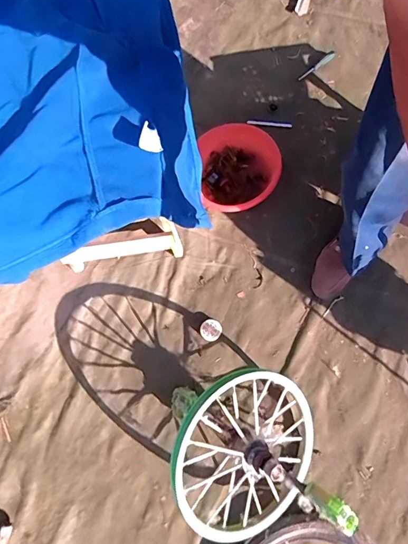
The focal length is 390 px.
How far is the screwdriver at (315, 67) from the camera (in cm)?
124.2
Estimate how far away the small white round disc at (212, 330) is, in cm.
99.3
